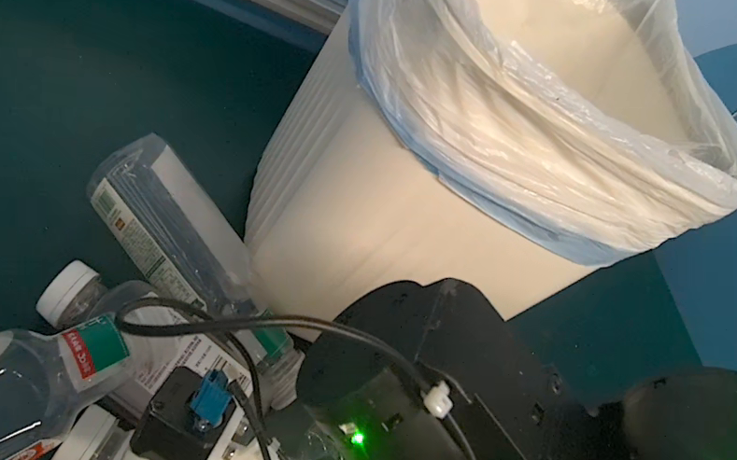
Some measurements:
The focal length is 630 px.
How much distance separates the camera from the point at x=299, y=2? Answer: about 63.4 centimetres
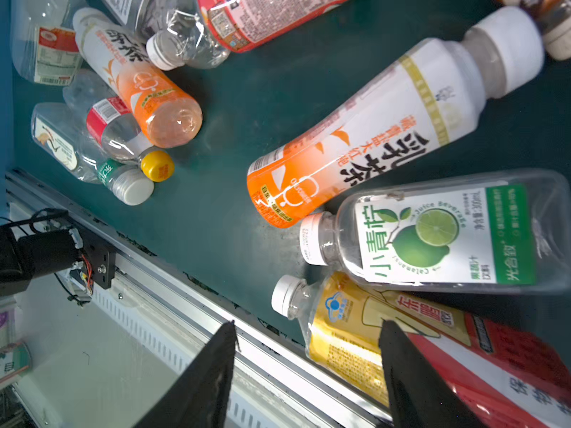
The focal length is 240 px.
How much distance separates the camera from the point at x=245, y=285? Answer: about 28.1 centimetres
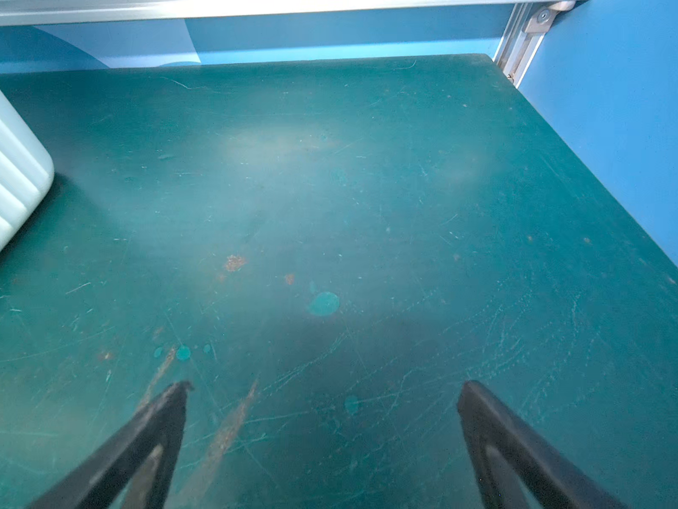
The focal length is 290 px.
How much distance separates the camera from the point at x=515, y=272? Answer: about 20.2 centimetres
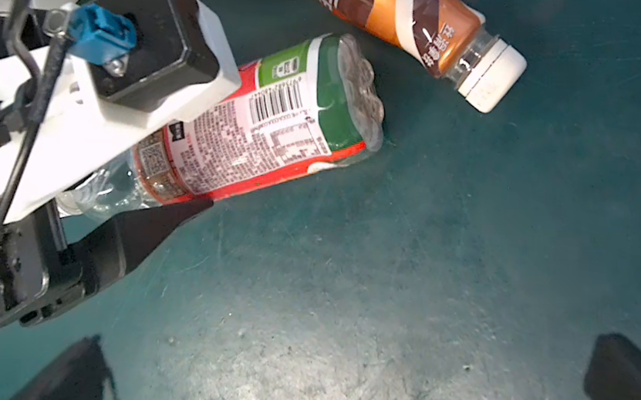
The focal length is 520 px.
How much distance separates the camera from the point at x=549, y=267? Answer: about 25.7 centimetres
